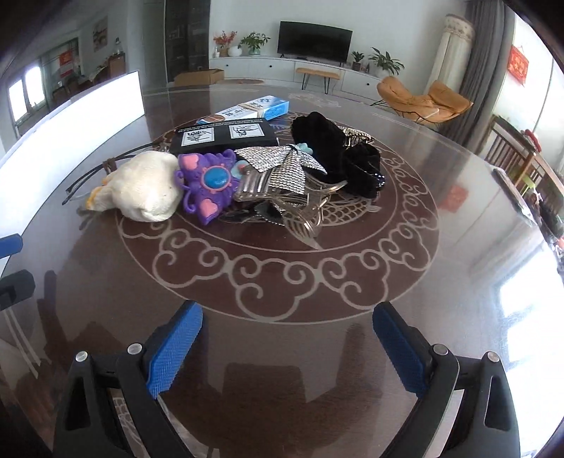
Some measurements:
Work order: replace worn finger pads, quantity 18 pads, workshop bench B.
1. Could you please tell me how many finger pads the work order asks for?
18 pads
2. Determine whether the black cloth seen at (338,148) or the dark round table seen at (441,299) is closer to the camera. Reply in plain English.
The dark round table is closest.
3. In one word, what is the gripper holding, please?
Nothing
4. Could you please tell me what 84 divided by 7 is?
84 divided by 7 is 12.
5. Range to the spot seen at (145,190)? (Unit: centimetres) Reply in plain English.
Its depth is about 12.4 cm.
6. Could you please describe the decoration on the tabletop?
The dark tabletop has a circular design with pale, curling scrollwork.
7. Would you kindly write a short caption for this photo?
A robot gripper with blue-padded fingers reaches over a dark table towards a pile of assorted objects.
